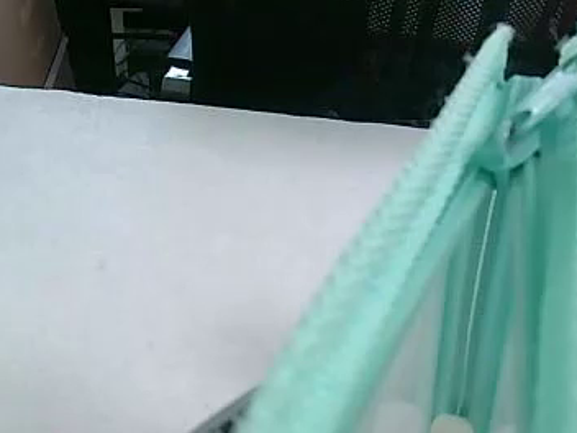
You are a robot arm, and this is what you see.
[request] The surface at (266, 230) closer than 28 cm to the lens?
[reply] No.
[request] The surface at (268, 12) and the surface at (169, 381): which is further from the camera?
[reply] The surface at (268, 12).
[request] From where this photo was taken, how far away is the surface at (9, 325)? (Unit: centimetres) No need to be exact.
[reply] 36 cm.
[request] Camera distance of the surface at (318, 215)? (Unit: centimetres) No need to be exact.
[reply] 45 cm.
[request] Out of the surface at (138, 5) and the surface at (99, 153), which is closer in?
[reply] The surface at (99, 153).
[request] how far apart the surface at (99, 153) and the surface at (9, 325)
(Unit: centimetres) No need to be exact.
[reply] 15 cm.
